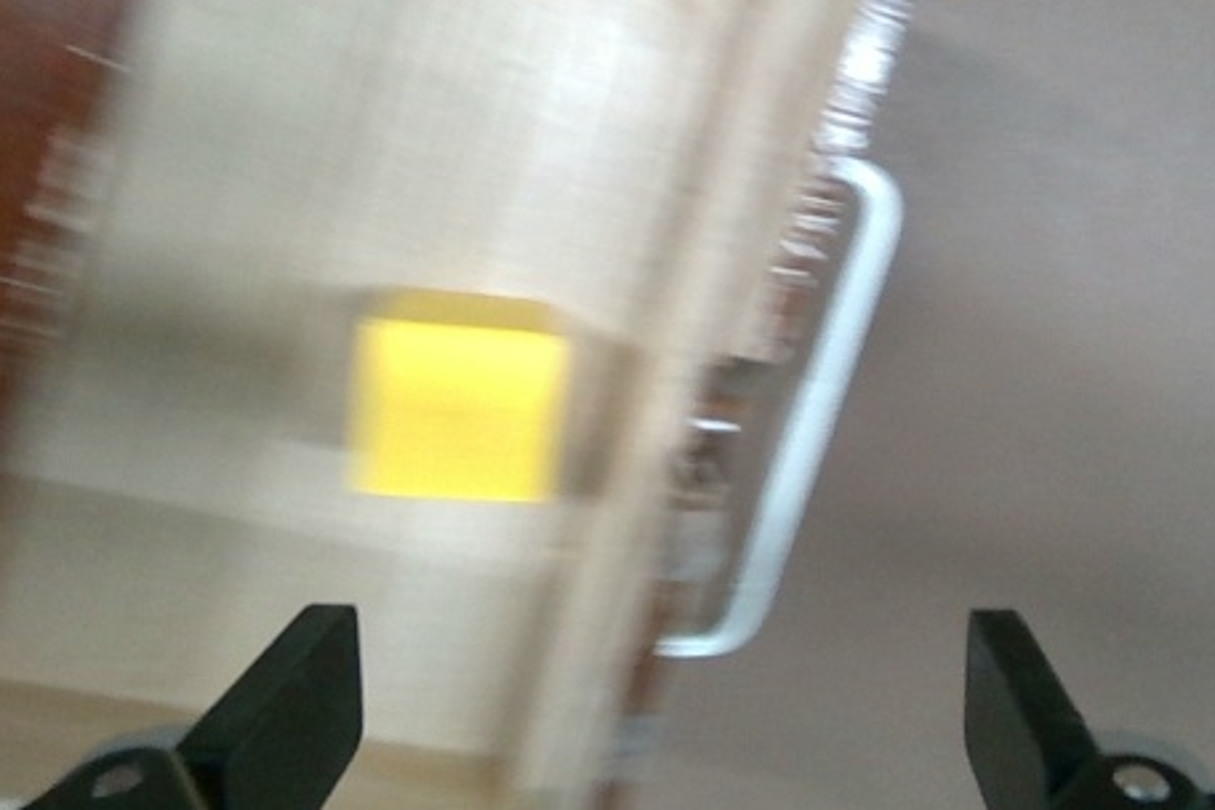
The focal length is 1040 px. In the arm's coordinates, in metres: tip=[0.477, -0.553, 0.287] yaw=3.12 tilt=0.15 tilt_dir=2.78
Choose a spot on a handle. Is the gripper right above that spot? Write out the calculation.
Handle: pixel (840, 334)
Going straight down, the gripper lands at: (619, 399)
Offset right in the image ≈ 0.073 m
Offset up in the image ≈ 0.017 m
Image right, in the arm's axes = (cos(yaw), sin(yaw)) = (cos(3.12), sin(3.12)) = (-1.000, 0.022)
Image up, in the arm's axes = (-sin(yaw), cos(yaw)) = (-0.022, -1.000)
Move = offset right × image right + offset up × image up = 0.073 × (-1.000, 0.022) + 0.017 × (-0.022, -1.000) = (-0.073, -0.015) m
New position = tip + move = (0.477, -0.553) + (-0.073, -0.015) = (0.404, -0.568) m
Distance to move = √((-0.073)² + (-0.015)²) = 0.075 m
Lined up (within 0.02 m)? 0.075 ≥ 0.02, so no
